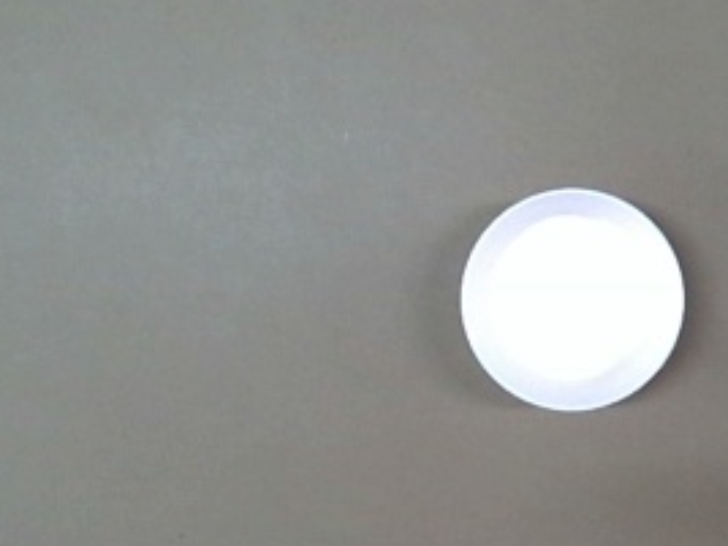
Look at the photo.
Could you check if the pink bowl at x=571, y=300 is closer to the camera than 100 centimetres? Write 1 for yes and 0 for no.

1

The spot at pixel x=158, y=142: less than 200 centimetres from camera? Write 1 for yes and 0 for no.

1

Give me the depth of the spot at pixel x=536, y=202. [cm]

Approximately 58.2 centimetres.

